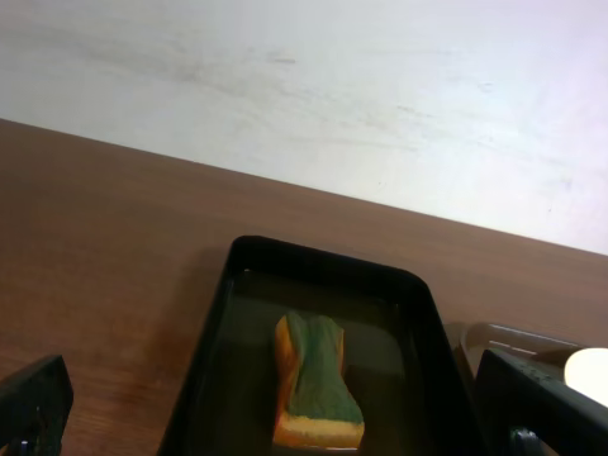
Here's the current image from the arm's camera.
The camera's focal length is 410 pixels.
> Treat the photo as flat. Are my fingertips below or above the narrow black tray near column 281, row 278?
Below
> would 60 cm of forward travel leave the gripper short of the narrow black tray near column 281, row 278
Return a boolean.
False
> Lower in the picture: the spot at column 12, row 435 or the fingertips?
The spot at column 12, row 435
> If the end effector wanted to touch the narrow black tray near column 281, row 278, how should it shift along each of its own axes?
Right: 0.5 cm; down: 14.9 cm; forward: 27.2 cm
